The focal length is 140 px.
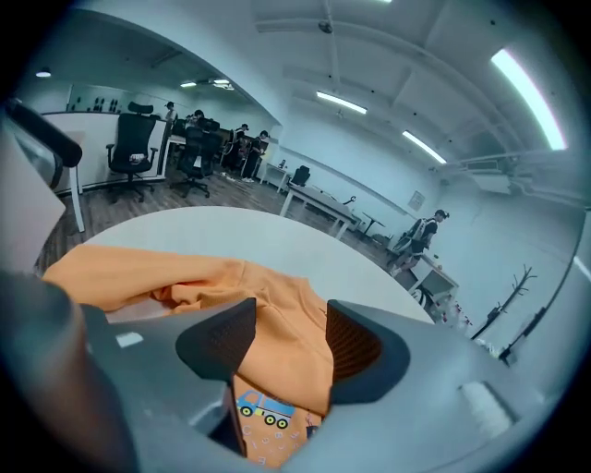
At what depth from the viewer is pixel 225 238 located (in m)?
0.309

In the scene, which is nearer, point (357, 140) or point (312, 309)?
point (312, 309)

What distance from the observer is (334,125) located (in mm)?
3687

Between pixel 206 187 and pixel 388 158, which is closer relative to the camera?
pixel 206 187

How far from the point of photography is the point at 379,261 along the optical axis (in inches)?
120.00

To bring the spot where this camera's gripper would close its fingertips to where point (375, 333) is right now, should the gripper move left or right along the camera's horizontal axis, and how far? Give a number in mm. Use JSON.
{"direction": "right", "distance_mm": 39}

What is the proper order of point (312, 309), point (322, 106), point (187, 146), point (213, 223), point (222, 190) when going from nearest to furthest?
1. point (312, 309)
2. point (213, 223)
3. point (187, 146)
4. point (222, 190)
5. point (322, 106)

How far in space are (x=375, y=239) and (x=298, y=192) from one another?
12.622 feet

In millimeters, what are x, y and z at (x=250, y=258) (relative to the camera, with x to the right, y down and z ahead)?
(-93, 57, 296)

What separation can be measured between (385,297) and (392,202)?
4630mm

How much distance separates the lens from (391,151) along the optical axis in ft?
11.073

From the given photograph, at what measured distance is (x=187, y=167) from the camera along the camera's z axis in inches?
62.30

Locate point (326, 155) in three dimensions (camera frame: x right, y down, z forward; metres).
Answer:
(1.070, -2.449, 4.096)

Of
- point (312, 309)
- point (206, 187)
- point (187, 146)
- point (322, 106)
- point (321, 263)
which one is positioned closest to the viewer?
point (312, 309)

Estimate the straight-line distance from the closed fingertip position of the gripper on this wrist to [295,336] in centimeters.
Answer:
11.8

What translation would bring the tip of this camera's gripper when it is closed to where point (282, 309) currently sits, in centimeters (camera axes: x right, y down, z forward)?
(-1.1, 7.1, 10.1)

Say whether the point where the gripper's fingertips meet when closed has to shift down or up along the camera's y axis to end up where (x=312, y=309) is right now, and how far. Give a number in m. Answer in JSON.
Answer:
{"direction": "down", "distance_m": 0.081}

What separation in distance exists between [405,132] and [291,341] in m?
3.769

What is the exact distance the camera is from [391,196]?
378.5cm

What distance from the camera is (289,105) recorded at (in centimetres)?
362.1

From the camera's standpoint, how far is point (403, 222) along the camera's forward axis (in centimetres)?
386.5

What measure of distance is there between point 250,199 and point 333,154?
9.943ft

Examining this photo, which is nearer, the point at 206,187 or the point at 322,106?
the point at 206,187

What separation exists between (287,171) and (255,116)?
8.500 feet

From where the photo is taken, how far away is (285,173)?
4.228 meters

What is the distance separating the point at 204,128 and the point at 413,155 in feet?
17.025

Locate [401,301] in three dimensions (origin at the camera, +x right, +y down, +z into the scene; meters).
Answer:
(0.385, 0.248, 0.394)
